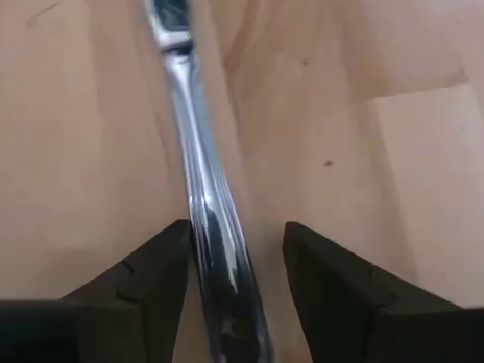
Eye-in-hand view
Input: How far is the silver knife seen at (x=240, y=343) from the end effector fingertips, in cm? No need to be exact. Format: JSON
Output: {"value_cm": 3}
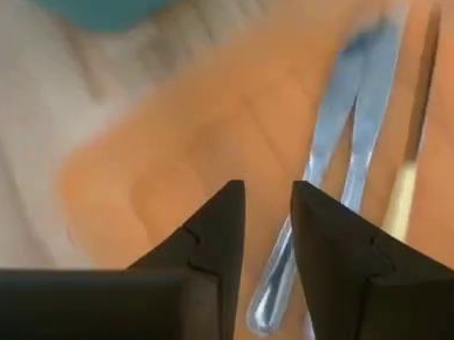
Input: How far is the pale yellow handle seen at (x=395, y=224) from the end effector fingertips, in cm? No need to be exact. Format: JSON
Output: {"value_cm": 14}
